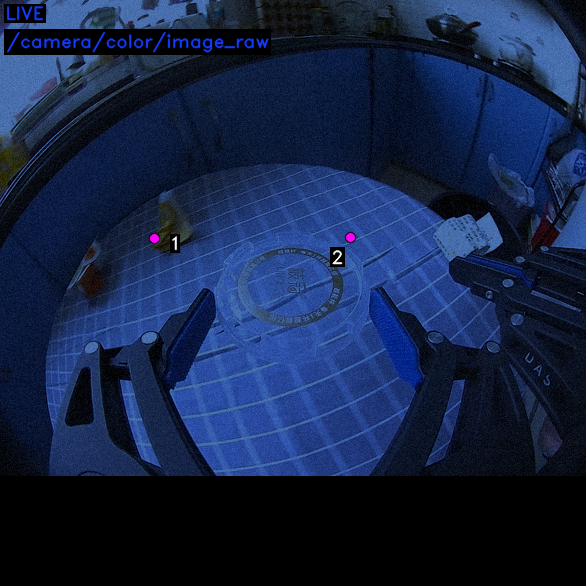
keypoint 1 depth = 23.5 cm
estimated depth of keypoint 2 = 21.8 cm
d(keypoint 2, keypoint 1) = 22.3 cm
